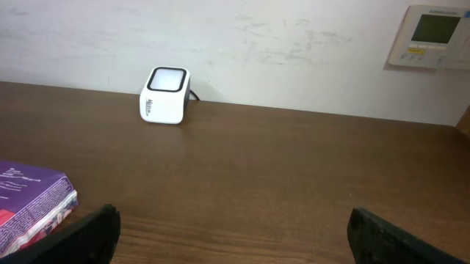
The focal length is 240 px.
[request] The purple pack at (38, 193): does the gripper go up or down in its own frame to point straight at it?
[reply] down
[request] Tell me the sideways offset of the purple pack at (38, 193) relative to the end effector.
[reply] left: 8 inches
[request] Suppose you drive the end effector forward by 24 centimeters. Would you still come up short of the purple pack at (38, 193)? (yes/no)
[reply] no
